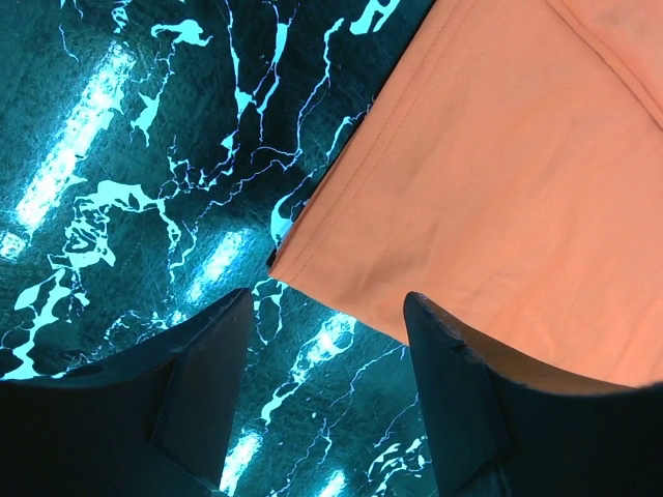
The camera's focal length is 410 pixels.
Depth estimate for the point at (388, 284), please. In centimetres, please. Tell me briefly.
Around 24.4 cm.

Could you estimate how far the point at (299, 439) is from the camera? In centimetres, please. Tell me briefly.
The camera is 27.3 cm from the point at (299, 439).

I want to know how far the point at (449, 114) is from the camera. In centimetres, please. Tell me briefly.
I'd say 21.6 cm.

Is the camera closer to the point at (421, 439) than to the point at (499, 82)? (yes/no)
No

Give the depth of the point at (227, 19) relative to the camera. In centimetres, please. Tell me briefly.
It's about 17.3 cm away.

What is the distance between the camera and the point at (582, 40)? In centimetres, please. Tell me briefly.
Maybe 22.2 cm.

What is the true 3D distance from the point at (421, 439) to the point at (499, 82)? In centimetres, please. Tell me briefly.
Just about 25.3 cm.

